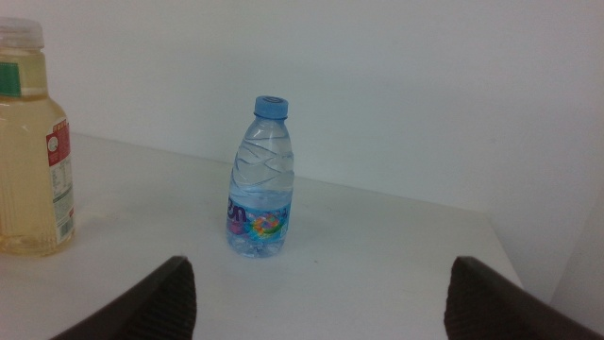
<question>The yellow-liquid bottle at <33, 161> sideways from the fingers: how far (inches)? Reply in plain English.</question>
<answer>Approximately 9.3 in to the left.</answer>
<question>Quick one: depth of the yellow-liquid bottle at <33, 161> (inches)? Reply in plain English.</question>
<answer>Estimated at 14.4 in.</answer>
